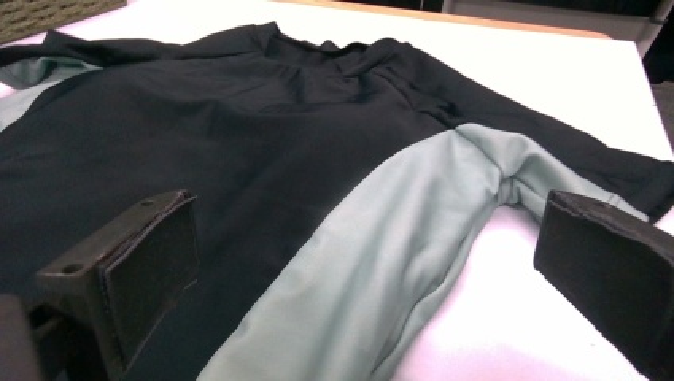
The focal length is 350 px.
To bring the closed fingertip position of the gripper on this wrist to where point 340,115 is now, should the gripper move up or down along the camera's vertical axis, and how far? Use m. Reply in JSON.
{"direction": "up", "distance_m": 0.047}

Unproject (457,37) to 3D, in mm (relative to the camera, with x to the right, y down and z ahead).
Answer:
(125, -159, 357)

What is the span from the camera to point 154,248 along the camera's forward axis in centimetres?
7.0

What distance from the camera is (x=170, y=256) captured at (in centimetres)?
7.5

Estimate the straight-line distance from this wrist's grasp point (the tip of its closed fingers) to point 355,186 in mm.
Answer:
38

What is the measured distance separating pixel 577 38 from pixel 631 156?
213 mm

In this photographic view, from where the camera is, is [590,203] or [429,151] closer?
[590,203]

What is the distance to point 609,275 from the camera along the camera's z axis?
7.2cm

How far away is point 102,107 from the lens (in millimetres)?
213

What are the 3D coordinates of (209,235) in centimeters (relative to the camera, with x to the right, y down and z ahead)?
(-5.5, 2.0, 14.8)

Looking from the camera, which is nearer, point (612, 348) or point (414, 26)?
point (612, 348)

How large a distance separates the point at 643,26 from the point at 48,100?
1.773 m

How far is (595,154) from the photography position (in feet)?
0.662

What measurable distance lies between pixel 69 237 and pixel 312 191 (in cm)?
11.1

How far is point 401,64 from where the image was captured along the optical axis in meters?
0.282

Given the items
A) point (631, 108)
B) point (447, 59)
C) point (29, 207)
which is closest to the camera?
point (29, 207)

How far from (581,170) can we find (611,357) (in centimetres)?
10.8

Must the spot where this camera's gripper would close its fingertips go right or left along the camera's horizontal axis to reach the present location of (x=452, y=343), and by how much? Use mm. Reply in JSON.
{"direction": "right", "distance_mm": 35}

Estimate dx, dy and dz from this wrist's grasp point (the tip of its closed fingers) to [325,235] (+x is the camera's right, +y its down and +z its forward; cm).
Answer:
(-1.3, 1.2, 2.5)

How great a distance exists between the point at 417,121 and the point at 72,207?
18.2cm

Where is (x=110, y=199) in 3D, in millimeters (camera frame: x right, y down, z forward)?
(-111, 4, 169)

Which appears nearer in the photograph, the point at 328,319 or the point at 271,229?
the point at 328,319

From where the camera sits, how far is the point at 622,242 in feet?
0.224

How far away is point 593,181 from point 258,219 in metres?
0.178

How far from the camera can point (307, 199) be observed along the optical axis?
0.150m

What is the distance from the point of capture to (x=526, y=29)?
0.407m

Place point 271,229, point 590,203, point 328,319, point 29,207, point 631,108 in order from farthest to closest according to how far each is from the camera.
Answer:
1. point 631,108
2. point 29,207
3. point 271,229
4. point 328,319
5. point 590,203
